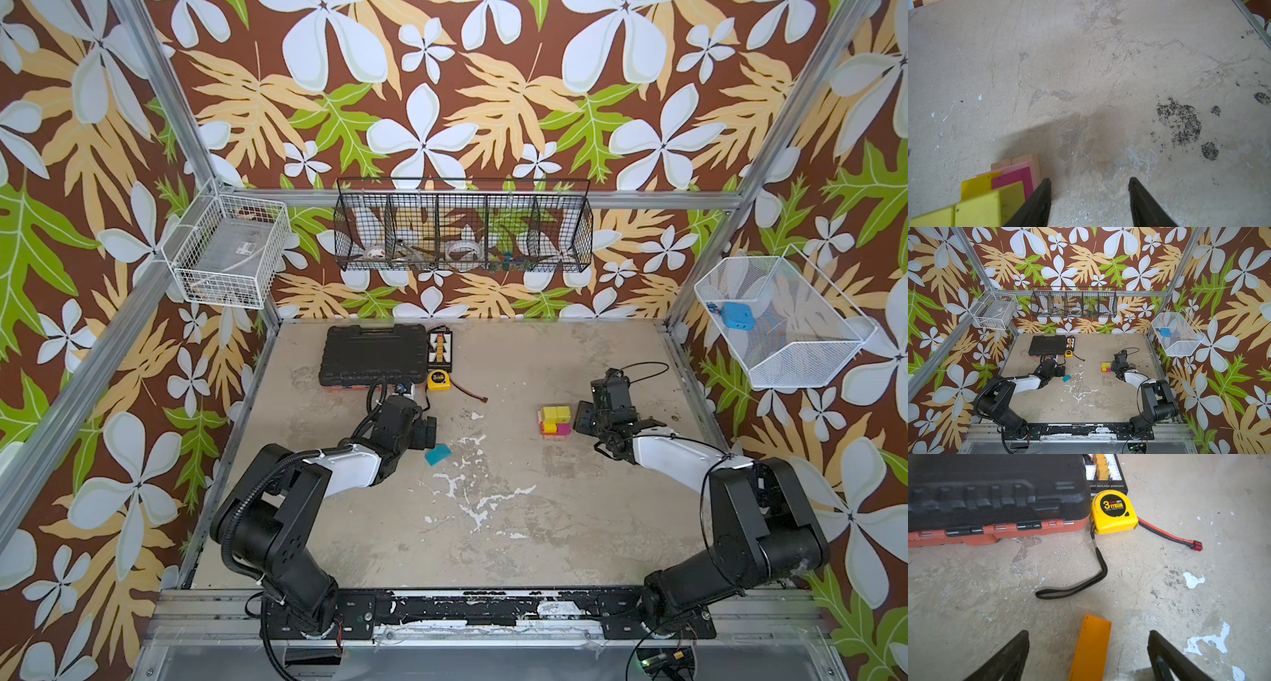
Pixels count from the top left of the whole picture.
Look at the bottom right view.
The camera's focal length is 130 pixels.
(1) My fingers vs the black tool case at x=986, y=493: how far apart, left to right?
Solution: 9.2 cm to the left
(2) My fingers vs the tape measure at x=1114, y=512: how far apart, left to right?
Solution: 3.5 cm to the right
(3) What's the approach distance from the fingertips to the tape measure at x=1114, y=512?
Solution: About 11.6 cm
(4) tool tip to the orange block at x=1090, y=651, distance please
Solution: About 3.2 cm
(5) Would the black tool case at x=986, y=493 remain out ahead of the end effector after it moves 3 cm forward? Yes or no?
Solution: Yes
